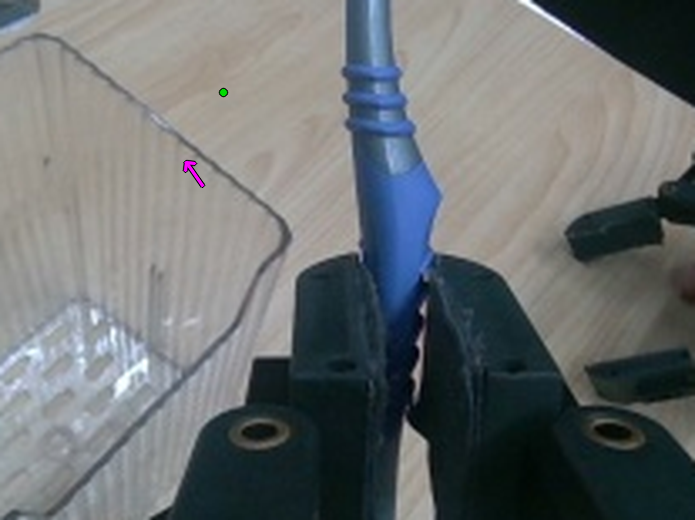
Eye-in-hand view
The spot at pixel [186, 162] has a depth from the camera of 19.6 cm.
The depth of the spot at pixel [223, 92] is 36.6 cm.
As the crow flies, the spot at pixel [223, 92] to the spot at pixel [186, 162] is 18.0 cm.
